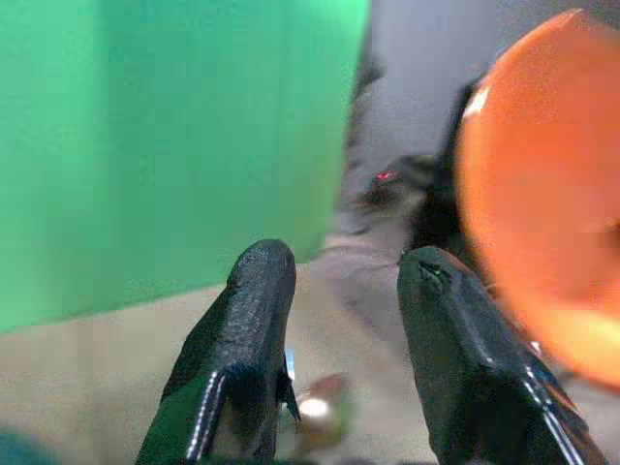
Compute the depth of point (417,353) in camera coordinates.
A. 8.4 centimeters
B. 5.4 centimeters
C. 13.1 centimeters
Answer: A.
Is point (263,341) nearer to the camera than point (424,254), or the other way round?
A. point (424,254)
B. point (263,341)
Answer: B.
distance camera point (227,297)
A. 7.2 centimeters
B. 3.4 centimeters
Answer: A.
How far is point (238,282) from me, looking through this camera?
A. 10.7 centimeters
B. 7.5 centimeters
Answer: B.
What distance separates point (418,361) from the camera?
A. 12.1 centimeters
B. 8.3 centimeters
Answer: B.
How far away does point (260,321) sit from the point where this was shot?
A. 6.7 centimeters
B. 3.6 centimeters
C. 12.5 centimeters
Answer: A.
